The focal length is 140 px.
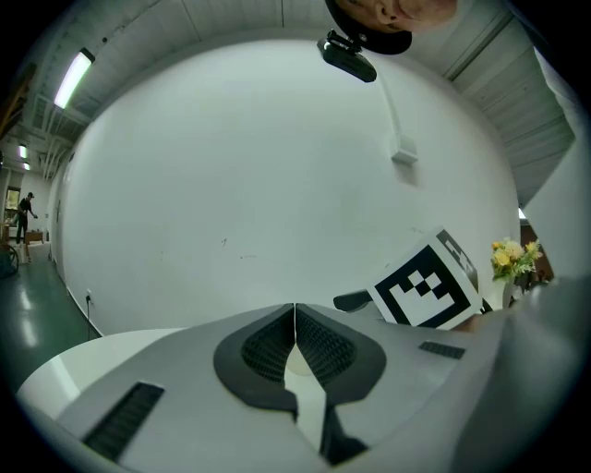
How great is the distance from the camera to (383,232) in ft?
1.210

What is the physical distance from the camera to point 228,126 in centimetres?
37.1

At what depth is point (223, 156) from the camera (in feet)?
1.213

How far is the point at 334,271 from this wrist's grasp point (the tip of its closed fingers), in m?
0.279

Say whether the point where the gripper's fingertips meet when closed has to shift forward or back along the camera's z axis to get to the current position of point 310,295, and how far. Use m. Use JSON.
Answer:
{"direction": "forward", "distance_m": 0.254}

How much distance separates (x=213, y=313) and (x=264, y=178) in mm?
435

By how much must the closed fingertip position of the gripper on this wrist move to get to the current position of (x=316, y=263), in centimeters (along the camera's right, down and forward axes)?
(4.9, 2.1, 25.6)

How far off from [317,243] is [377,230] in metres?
0.182

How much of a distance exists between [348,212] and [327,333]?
0.349 metres

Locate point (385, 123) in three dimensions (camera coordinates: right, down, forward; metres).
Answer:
(0.330, -0.412, 0.372)

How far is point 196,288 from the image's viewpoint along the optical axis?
1.198 ft

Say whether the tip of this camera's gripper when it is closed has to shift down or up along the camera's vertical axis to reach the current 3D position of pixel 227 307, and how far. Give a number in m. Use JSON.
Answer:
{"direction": "down", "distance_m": 0.158}

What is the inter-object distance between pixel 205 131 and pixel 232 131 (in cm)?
11.2

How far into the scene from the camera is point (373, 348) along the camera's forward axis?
45 millimetres

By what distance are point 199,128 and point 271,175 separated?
35.6cm

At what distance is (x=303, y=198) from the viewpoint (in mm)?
369

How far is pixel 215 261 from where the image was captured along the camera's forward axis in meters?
0.366

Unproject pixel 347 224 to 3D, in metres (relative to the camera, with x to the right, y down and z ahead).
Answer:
(0.145, -0.033, 0.369)

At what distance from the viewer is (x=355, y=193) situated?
0.370m

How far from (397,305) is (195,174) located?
0.545m

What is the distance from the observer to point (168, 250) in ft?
1.206

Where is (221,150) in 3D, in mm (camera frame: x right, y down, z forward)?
(-234, -272, 370)
